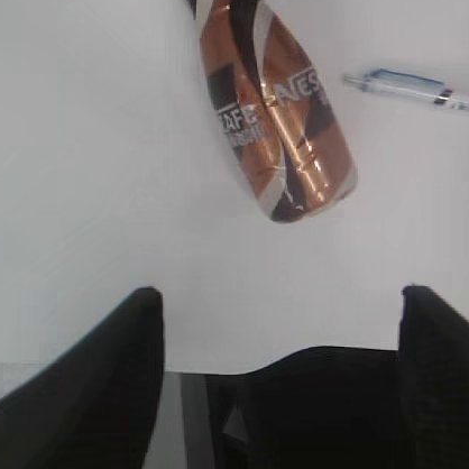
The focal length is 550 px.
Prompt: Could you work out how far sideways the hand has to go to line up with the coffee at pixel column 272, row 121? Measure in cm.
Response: 0.4 centimeters left

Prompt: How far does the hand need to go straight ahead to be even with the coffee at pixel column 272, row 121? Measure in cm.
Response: 16.3 centimeters

